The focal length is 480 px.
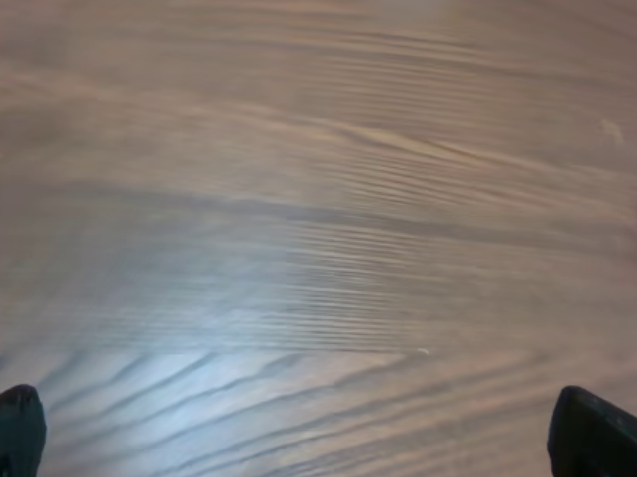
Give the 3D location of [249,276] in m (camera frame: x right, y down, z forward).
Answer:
(-0.039, 0.022, 0.269)

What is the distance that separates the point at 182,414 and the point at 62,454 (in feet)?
0.18

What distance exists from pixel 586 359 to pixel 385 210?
178 millimetres

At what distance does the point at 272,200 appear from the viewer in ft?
0.97

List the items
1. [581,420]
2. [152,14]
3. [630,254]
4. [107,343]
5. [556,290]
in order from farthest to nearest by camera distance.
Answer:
[630,254], [556,290], [152,14], [107,343], [581,420]

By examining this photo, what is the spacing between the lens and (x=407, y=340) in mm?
294

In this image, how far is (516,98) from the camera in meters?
0.44

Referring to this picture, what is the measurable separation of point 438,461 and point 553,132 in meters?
0.31

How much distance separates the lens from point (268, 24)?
355mm

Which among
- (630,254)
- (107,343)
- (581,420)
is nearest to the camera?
(581,420)

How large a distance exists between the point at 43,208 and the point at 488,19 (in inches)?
17.07

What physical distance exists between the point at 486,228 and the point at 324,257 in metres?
0.14

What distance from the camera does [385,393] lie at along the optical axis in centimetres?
27.4

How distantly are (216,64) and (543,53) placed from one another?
342mm

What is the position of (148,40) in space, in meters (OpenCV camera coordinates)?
(-0.111, -0.129, 0.305)

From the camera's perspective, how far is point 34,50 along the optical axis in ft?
0.89

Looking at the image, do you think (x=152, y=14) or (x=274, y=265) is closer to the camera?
(x=274, y=265)

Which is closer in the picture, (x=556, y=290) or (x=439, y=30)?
(x=556, y=290)

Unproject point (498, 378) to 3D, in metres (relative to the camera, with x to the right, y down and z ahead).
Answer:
(0.113, 0.089, 0.309)

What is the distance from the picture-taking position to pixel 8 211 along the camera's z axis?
0.756ft

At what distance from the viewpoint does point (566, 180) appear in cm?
41.9

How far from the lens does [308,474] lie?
0.785 ft

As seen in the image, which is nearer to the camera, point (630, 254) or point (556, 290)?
point (556, 290)
